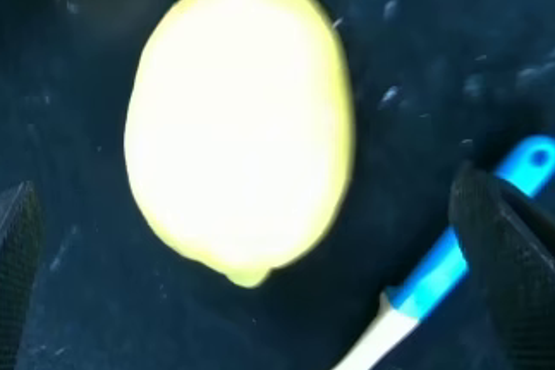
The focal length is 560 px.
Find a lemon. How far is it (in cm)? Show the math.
Pixel: (239, 111)
Edges: (167, 12), (316, 241)
Size in the image = sqrt((316 - 167)^2 + (241 - 12)^2) = 273 px
Physical size ≈ 7.2 cm
Depth = focal length * physical size / size in the image = 560 * 7.2 / 273 = 14.8 cm
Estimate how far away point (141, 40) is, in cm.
18.1
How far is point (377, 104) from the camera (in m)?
0.189
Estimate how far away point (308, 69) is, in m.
0.137
